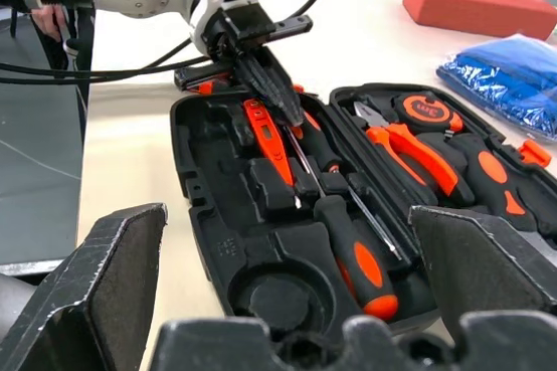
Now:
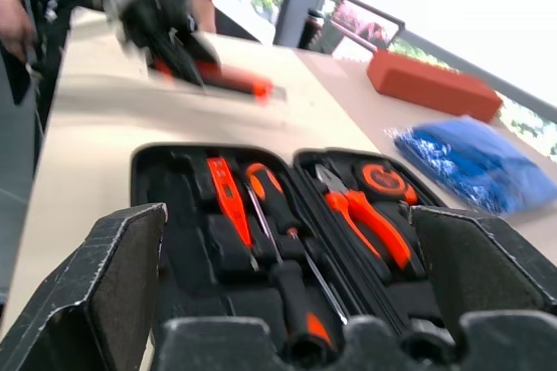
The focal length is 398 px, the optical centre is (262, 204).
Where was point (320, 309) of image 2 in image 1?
[367, 238]
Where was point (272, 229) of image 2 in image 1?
[314, 167]
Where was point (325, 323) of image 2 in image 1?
[372, 251]
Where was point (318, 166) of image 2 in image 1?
[356, 103]
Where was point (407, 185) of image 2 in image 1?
[453, 113]
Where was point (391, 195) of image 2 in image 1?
[435, 125]
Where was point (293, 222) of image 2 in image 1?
[334, 159]
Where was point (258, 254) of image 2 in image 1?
[301, 192]
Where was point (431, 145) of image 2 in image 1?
[478, 70]
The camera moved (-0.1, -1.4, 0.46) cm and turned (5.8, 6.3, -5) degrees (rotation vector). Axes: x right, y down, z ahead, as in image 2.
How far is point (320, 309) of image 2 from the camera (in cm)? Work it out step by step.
Same point in image 1: (367, 238)
Lens distortion: small
Without the rotation = (367, 238) rotated by (-5.8, -6.3, 5) degrees = (317, 285)
Shift in y = 285 - 309 = -24 px
Pixels from centre = 285 - 204 = 81 px
Depth = (focal length * move down - pixels from centre * move ahead) / shift = (398 * (-1.4) - 81 * 0.46) / (-24) = (-557.2 - 37.26) / (-24) = -594.46 / (-24) = 24.8 cm
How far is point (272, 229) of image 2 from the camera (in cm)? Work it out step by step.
Same point in image 1: (314, 167)
Lens distortion: small
Without the rotation = (314, 167) rotated by (-5.8, -6.3, 5) degrees = (271, 210)
Shift in y = 210 - 229 = -19 px
Pixels from centre = 210 - 204 = 6 px
Depth = (focal length * move down - pixels from centre * move ahead) / shift = (398 * (-1.4) - 6 * 0.46) / (-19) = (-557.2 - 2.76) / (-19) = -559.96 / (-19) = 29.5 cm
